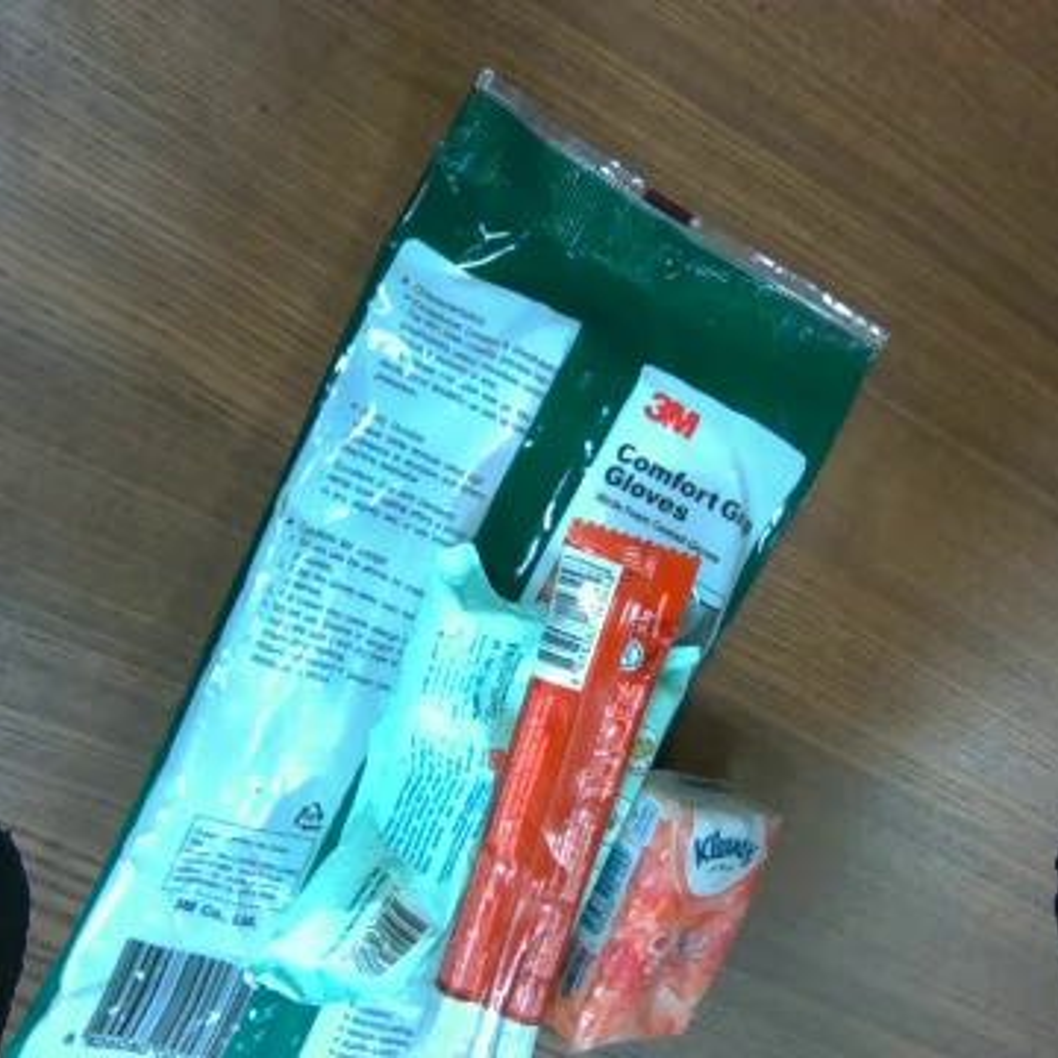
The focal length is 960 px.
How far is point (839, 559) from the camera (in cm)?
30.1
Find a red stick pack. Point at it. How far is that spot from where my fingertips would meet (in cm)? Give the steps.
Where the fingertips would meet: at (553, 869), depth: about 9.5 cm
Red stick pack: at (624, 577), depth: about 23.0 cm
Forward = object depth - fingertip depth = 23.0 - 9.5 = 13.5 cm
Right of the fingertips: about 1.6 cm
Down from the fingertips: about -2.3 cm
Distance = sqrt(forward^2 + right^2 + down^2) = sqrt(13.5^2 + 1.6^2 + (-2.3)^2) = 13.8 cm
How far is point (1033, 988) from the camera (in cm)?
34.5
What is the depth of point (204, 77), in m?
0.237
